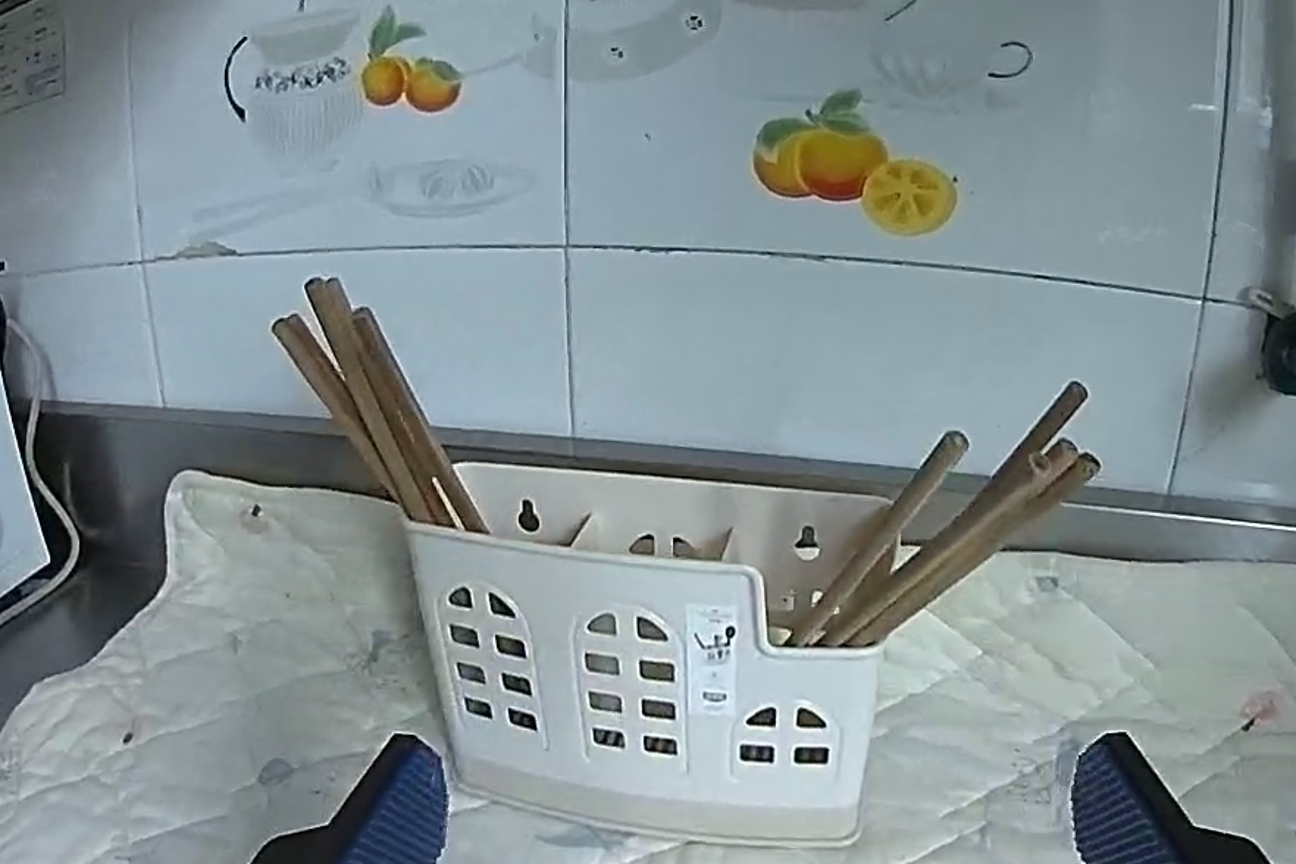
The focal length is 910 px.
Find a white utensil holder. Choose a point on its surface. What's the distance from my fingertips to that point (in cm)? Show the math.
Where the fingertips would meet: pixel (760, 754), depth ≈ 12.9 cm
White utensil holder: pixel (612, 675), depth ≈ 34.8 cm
Ahead = object depth - fingertip depth = 34.8 - 12.9 = 21.9 cm
Right of the fingertips ≈ -5.6 cm
Down from the fingertips ≈ 3.0 cm
Straight-line distance = √(ahead² + right² + down²) = √(21.9² + (-5.6)² + 3.0²) = 22.8 cm
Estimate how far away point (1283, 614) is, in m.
0.429
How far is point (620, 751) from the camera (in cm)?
36.6
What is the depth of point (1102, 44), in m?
0.368
